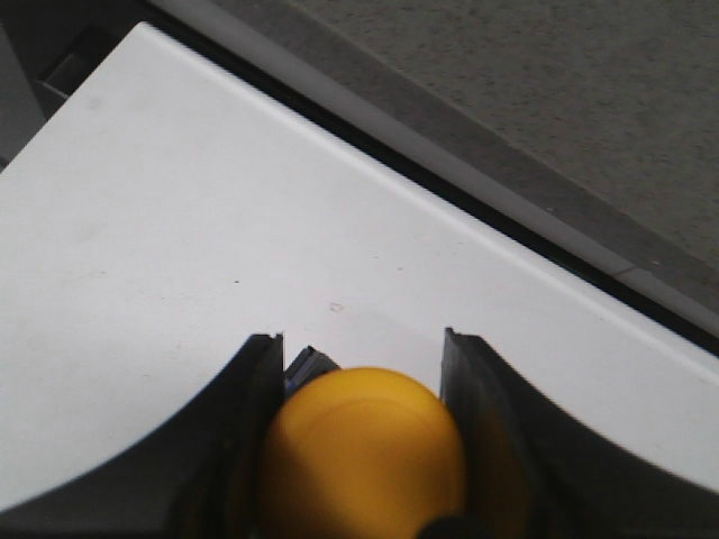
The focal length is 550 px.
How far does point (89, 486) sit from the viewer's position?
67mm

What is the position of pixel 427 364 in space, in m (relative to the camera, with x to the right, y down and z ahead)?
(0.046, 0.083, 0.382)

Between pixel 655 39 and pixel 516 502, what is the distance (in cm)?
41.4

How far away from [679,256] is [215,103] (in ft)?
1.091

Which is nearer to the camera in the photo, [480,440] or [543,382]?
[480,440]

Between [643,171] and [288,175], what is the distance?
9.39 inches

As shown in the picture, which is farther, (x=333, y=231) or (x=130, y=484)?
(x=333, y=231)

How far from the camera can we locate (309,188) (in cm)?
40.2

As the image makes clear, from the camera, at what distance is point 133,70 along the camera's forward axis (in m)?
0.397

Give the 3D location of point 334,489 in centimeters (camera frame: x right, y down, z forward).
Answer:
(-0.5, 4.2, 9.5)

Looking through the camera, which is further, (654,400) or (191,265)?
(654,400)

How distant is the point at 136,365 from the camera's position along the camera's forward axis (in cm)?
33.6

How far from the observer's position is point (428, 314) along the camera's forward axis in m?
0.394

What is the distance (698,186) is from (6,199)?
1.455ft

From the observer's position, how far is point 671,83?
388 millimetres

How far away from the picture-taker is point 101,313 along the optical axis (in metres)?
0.340

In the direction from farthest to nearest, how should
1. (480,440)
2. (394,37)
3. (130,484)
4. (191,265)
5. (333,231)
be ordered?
(333,231)
(191,265)
(394,37)
(480,440)
(130,484)

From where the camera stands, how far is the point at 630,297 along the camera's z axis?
0.438 m

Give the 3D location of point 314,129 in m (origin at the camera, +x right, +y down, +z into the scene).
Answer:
(-0.035, -0.087, 0.419)

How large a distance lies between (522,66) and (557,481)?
1.090 ft

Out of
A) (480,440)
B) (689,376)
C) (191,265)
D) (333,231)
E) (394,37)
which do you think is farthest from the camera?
(689,376)

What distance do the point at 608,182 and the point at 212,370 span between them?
0.899 ft

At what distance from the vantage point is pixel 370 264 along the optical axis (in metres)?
0.395
